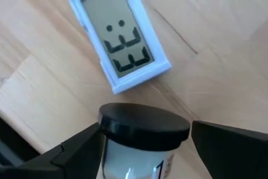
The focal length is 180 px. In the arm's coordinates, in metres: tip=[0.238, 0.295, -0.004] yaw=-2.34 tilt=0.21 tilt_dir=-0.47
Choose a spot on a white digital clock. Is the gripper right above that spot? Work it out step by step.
White digital clock: pixel (124, 41)
Spot straight below the gripper: (151, 129)
Error right in the image ≈ -0.016 m
Error up in the image ≈ 0.051 m
Image right, in the arm's axes = (cos(yaw), sin(yaw)) = (cos(-2.34), sin(-2.34)) = (-0.696, -0.718)
Image up, in the arm's axes = (-sin(yaw), cos(yaw)) = (0.718, -0.696)
Move = error right * image right + error up * image up = -0.016 * (-0.696, -0.718) + 0.051 * (0.718, -0.696) = (0.048, -0.024) m
Target = tip + move = (0.238, 0.295) + (0.048, -0.024) = (0.286, 0.271) m
Length of the move = sqrt(0.048^2 + (-0.024)^2) = 0.054 m
Lined up (within 0.02 m)? 0.054 >= 0.02, so no
